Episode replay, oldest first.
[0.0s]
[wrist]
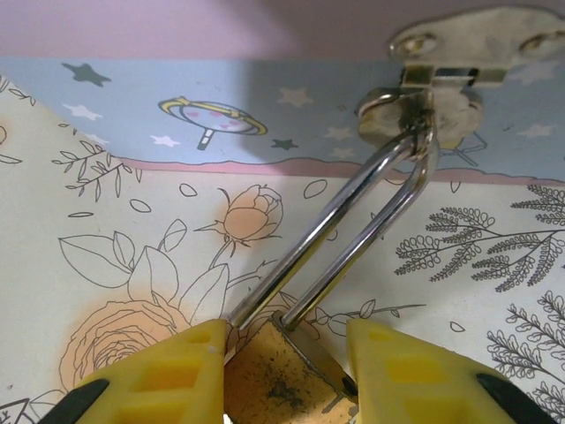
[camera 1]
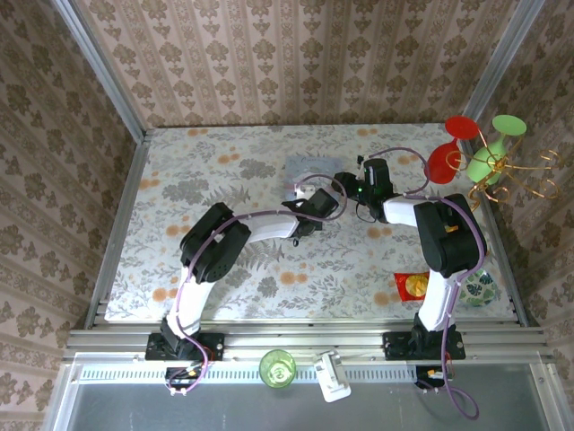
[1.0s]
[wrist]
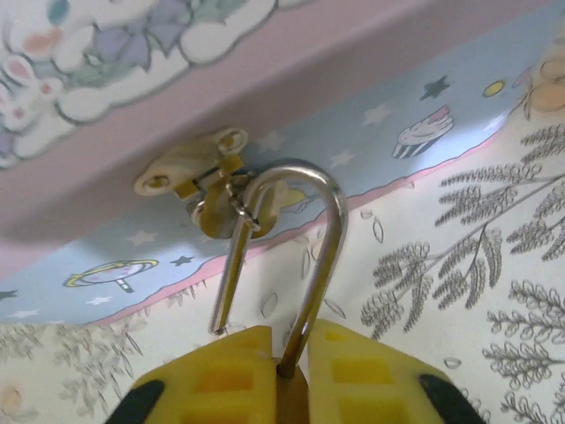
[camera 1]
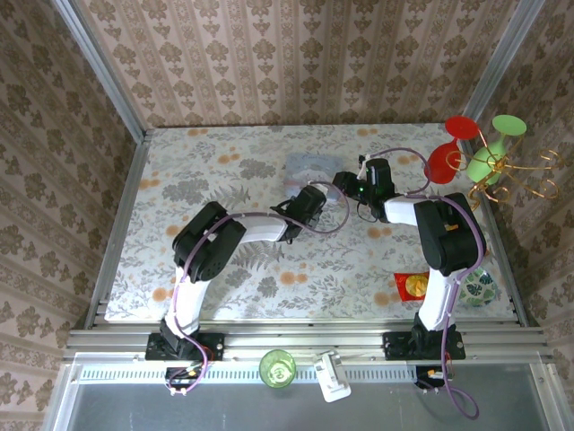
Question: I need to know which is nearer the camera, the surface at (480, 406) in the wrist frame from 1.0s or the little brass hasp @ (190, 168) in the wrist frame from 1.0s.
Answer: the little brass hasp @ (190, 168) in the wrist frame from 1.0s

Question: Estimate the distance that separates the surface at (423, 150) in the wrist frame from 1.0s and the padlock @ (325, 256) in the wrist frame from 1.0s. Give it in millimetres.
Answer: Straight line: 45 mm.

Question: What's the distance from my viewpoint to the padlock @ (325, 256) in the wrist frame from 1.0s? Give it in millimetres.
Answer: Around 79 mm.

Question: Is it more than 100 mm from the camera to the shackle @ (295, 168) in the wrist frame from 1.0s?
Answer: no

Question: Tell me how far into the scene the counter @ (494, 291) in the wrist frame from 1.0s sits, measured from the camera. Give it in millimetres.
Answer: Looks like 99 mm.

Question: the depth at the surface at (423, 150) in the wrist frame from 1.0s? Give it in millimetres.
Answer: The camera is 98 mm from the surface at (423, 150) in the wrist frame from 1.0s.

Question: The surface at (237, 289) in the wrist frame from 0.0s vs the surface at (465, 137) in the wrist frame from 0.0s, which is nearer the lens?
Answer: The surface at (465, 137) in the wrist frame from 0.0s, it seems.

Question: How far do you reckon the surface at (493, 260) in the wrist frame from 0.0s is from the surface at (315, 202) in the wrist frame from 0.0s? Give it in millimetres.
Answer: Straight line: 55 mm.

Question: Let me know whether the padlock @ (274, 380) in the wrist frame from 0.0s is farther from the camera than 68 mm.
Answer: yes

